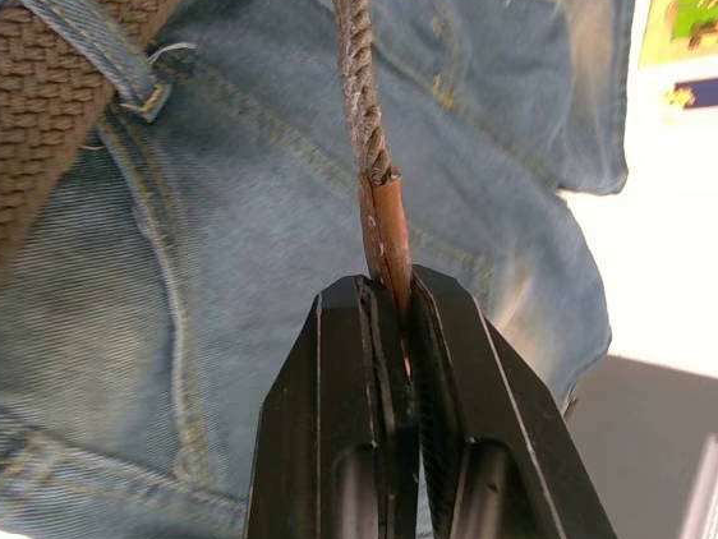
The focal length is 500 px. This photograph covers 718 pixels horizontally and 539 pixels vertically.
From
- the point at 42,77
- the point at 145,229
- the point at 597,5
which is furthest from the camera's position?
the point at 597,5

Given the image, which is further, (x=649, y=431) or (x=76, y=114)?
(x=649, y=431)

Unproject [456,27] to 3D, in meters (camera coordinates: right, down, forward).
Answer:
(0.054, -0.135, 0.277)

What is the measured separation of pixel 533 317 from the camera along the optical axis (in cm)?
41.2

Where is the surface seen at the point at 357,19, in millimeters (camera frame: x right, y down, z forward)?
(0, -46, 91)

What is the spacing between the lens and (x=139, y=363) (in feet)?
0.61

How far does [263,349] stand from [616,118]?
44.5cm

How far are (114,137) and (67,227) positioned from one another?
1.24 inches

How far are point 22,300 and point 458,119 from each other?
0.772ft

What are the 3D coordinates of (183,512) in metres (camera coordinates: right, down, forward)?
(-0.075, 0.104, 0.212)

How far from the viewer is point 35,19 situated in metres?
0.13

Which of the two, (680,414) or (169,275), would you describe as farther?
(680,414)

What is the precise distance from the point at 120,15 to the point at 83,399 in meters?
0.12

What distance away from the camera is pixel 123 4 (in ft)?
0.46

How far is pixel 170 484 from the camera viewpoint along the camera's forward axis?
0.21 m

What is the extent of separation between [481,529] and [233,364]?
0.17 metres

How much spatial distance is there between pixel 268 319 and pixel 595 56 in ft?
1.31

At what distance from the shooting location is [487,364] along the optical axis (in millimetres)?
68

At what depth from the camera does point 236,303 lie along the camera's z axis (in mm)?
215

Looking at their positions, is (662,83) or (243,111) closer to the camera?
(243,111)

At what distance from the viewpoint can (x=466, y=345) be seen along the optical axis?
0.07m

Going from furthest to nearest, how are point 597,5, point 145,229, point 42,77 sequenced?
point 597,5 → point 145,229 → point 42,77

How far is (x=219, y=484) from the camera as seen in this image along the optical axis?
0.738ft
